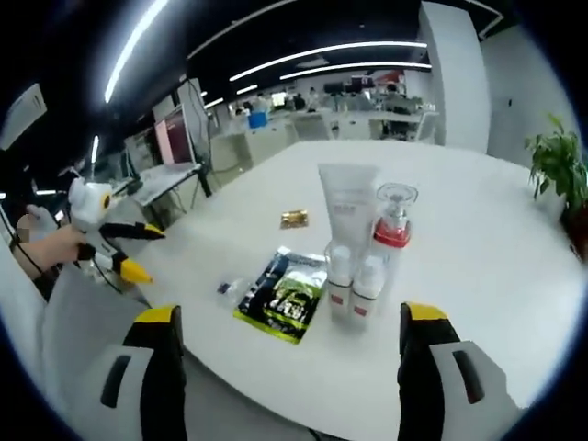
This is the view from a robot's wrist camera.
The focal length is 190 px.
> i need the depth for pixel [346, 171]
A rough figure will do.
Somewhere near 18 cm.
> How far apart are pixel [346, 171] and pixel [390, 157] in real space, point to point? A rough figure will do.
Best guess: 68 cm.
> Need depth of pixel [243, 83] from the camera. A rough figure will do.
About 396 cm from the camera.
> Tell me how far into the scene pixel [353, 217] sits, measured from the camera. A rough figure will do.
I'd estimate 19 cm.
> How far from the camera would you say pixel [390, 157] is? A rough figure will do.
About 71 cm.
